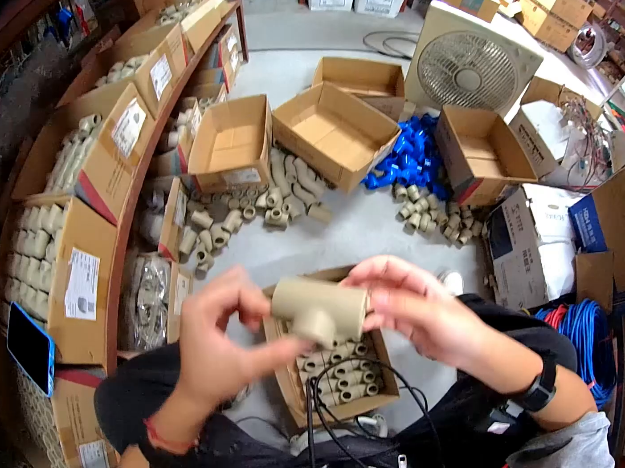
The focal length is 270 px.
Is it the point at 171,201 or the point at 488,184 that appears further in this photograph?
the point at 171,201

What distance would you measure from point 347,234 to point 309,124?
12.96 inches

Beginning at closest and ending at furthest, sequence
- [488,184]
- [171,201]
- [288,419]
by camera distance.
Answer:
[288,419]
[488,184]
[171,201]

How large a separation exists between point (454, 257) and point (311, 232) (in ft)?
1.324

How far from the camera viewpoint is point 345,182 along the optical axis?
2.036 ft

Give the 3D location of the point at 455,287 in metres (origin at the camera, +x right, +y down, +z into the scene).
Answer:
(0.355, 0.136, 0.608)

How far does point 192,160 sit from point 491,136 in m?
0.895

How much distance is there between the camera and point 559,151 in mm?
484

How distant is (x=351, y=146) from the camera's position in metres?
0.707

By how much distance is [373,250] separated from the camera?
2.279 feet

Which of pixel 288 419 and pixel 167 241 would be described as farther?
pixel 167 241

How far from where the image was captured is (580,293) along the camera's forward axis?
0.391 meters

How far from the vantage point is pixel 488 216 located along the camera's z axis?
658mm

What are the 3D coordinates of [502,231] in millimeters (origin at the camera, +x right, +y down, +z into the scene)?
(497, -10, 594)

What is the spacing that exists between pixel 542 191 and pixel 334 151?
21.92 inches

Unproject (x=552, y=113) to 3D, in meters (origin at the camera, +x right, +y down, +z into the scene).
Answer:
(0.681, -0.368, 0.507)

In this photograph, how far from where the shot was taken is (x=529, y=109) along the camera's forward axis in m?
0.570

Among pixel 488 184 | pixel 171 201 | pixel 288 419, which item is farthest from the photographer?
pixel 171 201

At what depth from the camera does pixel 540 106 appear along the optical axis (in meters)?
0.540

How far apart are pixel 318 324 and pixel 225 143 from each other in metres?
0.757

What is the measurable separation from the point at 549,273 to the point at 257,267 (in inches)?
27.95

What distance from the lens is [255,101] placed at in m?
0.745
